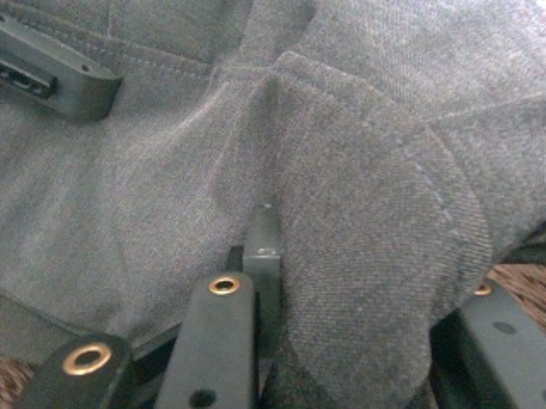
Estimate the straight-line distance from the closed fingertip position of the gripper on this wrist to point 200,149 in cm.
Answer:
4.8

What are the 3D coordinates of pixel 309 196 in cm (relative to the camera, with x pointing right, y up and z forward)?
(0.8, 0.2, 8.1)

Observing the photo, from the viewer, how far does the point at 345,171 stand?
75 mm

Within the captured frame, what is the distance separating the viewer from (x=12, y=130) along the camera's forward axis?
0.508 feet

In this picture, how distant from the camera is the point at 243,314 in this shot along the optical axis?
63 millimetres

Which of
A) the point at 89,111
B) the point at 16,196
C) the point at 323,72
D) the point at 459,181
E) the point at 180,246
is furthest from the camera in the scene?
the point at 16,196

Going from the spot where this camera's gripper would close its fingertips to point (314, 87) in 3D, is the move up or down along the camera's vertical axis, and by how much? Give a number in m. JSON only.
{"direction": "up", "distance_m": 0.033}

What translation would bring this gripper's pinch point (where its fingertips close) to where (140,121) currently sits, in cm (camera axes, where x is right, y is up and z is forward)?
(-6.8, 4.0, 3.9)

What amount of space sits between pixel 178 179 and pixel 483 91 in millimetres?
93

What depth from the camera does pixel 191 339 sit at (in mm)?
58

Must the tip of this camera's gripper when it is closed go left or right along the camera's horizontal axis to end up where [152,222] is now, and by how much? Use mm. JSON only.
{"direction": "left", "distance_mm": 55}

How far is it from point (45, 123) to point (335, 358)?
0.498ft

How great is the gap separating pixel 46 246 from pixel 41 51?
78mm

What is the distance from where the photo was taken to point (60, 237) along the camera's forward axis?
15.0 centimetres

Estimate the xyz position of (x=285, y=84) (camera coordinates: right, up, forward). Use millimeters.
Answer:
(3, 30, 92)

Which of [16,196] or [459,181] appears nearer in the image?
[459,181]

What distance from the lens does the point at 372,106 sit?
0.074m

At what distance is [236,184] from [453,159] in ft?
0.197

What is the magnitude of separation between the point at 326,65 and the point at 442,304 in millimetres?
57

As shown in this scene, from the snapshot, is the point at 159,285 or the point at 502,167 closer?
the point at 502,167

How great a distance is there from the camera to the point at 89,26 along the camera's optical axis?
13.6cm

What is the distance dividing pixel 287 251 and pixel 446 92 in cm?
4.6

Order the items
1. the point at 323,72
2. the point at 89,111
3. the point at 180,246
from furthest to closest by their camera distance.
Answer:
the point at 89,111 > the point at 180,246 > the point at 323,72

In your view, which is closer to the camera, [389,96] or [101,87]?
[389,96]

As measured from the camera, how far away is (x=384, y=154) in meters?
0.070

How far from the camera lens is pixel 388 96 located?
0.243ft

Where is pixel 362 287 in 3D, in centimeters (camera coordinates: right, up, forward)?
(1.6, -1.5, 6.5)
